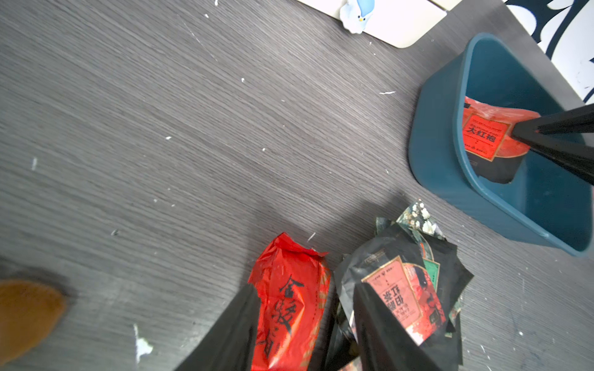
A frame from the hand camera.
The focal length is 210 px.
left/right distance from the fingertips to the bowed red foil tea bag at pixel (290, 289)
Answer in cm. -> 0.7cm to the left
